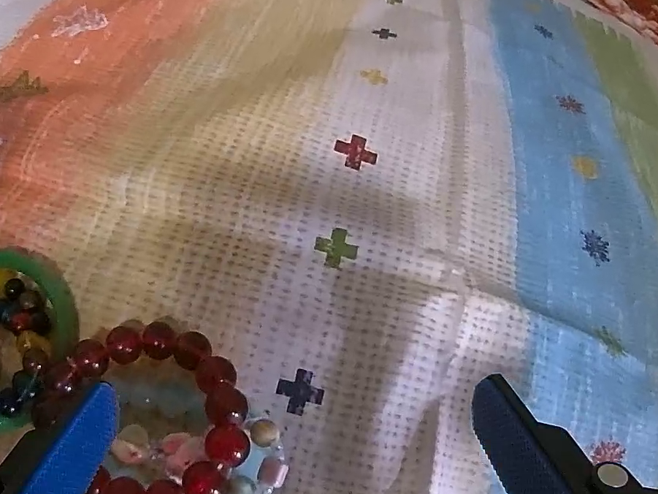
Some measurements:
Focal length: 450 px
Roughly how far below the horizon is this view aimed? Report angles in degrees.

About 58 deg.

